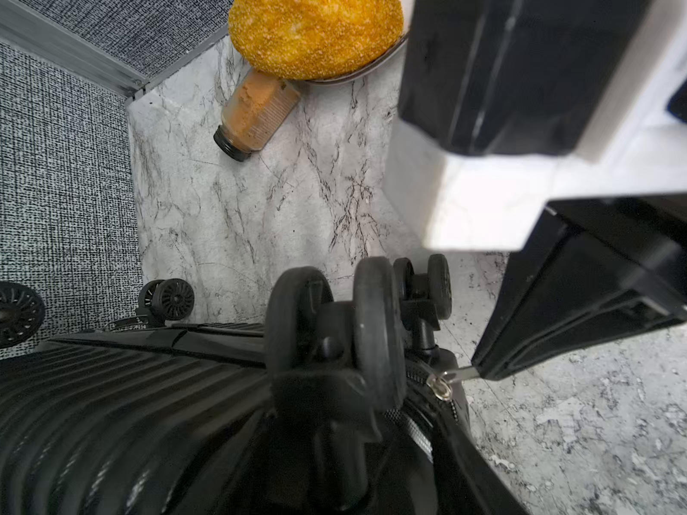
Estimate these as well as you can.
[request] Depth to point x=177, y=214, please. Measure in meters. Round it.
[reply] About 0.39 m.
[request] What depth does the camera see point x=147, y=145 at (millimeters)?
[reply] 422 mm, roughly.
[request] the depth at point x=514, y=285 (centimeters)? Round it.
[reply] Estimated at 12 cm.
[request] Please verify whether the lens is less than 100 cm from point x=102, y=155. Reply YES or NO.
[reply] YES
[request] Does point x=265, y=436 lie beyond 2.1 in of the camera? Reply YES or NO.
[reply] YES
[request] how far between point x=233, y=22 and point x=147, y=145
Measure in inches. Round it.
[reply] Roughly 10 in in a straight line.
